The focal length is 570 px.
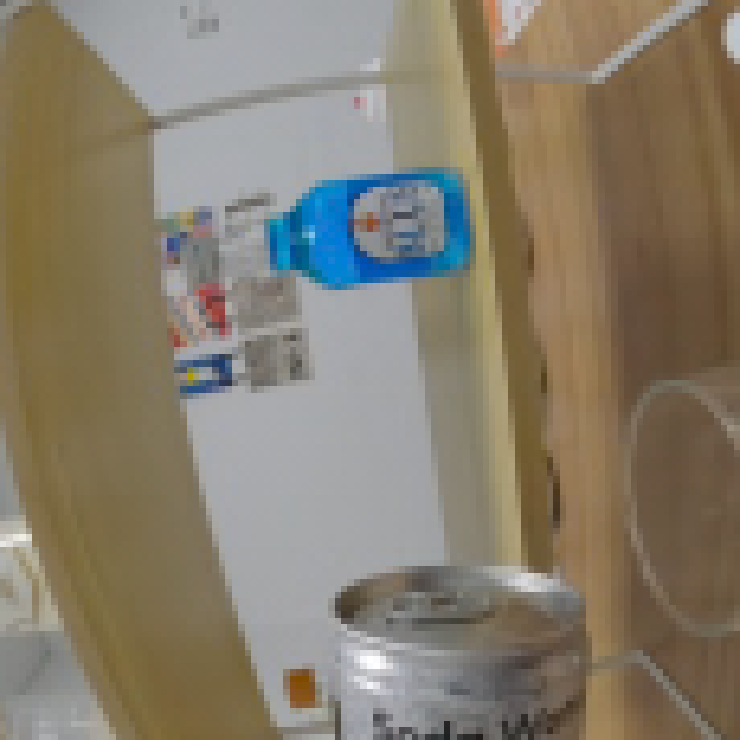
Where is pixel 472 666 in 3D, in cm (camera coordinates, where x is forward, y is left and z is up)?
(7.3, -1.4, -4.3)

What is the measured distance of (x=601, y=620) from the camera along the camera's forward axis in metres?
0.488

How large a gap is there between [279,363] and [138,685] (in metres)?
1.832

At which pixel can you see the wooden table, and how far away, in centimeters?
(691, 196), 28.2 centimeters

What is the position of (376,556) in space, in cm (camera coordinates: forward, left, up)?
(206.7, -1.6, -70.8)

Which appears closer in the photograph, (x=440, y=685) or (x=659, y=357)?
(x=440, y=685)

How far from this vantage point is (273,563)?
6.722 ft

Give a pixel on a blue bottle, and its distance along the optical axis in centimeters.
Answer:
(382, 228), 18.0 centimeters

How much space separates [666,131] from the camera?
0.293 m

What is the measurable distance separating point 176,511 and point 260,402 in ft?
5.701

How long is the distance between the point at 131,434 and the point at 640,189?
342 mm

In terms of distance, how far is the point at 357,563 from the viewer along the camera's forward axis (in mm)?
2063

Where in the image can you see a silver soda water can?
[460, 723]

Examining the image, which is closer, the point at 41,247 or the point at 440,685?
the point at 440,685

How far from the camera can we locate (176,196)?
193.9 cm

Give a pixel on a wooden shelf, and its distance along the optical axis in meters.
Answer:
(80, 389), 0.212 meters

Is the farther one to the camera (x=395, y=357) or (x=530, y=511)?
(x=395, y=357)

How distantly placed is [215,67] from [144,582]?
2.209m

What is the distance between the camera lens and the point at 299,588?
2.059 m

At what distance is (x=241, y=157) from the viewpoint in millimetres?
1940

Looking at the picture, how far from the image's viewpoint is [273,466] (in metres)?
2.025
